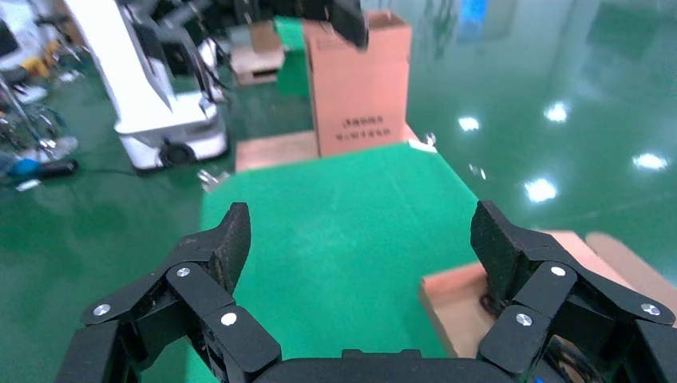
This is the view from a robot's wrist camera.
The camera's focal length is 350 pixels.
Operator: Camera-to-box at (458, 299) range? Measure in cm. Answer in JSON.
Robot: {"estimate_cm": 55.6}
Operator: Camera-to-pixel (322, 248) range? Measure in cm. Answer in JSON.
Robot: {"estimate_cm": 66.7}
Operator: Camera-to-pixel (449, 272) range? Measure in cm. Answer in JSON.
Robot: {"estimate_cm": 54.2}
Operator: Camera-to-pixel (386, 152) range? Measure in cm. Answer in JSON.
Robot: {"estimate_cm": 90.5}
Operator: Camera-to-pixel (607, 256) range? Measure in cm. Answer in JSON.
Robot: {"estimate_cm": 59.8}
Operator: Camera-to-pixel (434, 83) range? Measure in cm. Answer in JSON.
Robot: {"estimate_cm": 252.7}
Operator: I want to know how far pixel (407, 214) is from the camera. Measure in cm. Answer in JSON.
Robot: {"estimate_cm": 72.4}
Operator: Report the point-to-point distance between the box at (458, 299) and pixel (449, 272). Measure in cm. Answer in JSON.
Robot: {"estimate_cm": 5.2}
